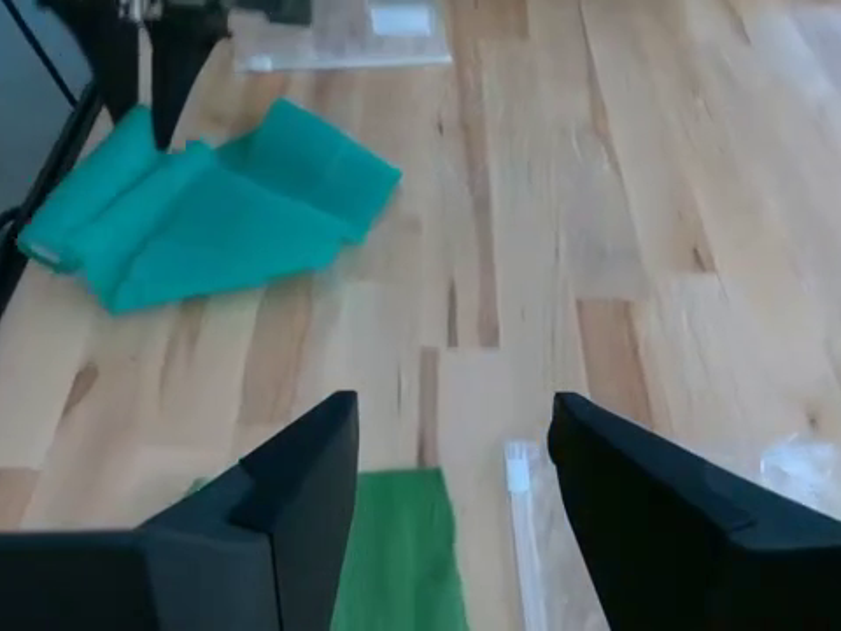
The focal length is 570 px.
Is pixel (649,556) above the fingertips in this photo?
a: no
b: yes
a
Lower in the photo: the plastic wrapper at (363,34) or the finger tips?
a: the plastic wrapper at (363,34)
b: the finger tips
b
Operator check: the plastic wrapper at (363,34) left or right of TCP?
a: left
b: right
a
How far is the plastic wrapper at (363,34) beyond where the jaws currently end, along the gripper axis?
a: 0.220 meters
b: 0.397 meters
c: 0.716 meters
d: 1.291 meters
b
